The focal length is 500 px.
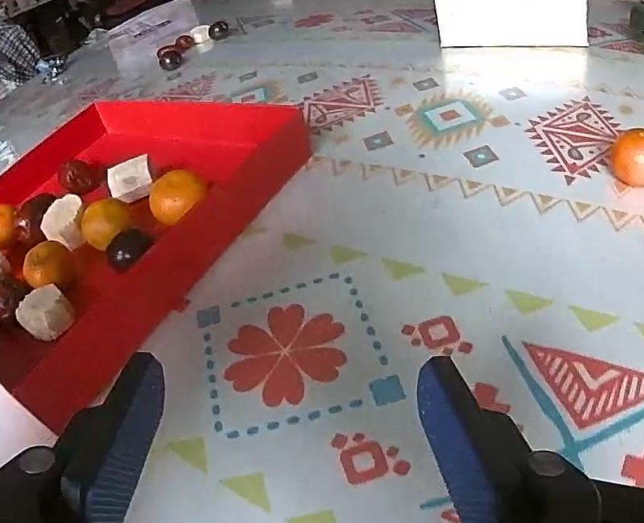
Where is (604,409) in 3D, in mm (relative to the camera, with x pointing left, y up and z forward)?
(-106, -56, 160)

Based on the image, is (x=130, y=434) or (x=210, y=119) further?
(x=210, y=119)

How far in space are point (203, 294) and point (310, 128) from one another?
0.543 feet

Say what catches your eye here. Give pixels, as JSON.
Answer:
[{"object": "red tray", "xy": [232, 152]}]

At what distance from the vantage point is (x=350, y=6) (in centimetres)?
59.0

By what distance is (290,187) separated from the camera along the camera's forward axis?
0.30 metres

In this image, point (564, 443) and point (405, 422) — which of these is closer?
point (564, 443)

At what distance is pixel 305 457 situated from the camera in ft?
0.58

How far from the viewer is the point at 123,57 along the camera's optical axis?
663mm

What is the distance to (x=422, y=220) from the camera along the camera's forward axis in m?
0.26

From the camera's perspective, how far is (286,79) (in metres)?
0.44

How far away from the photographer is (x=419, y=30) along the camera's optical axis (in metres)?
0.47

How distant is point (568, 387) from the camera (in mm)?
171

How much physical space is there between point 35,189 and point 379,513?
0.38 metres

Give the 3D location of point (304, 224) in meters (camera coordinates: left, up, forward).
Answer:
(0.010, 0.021, 0.276)

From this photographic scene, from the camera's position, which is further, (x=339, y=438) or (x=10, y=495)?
(x=339, y=438)

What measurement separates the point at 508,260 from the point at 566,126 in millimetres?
134

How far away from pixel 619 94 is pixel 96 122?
0.45m
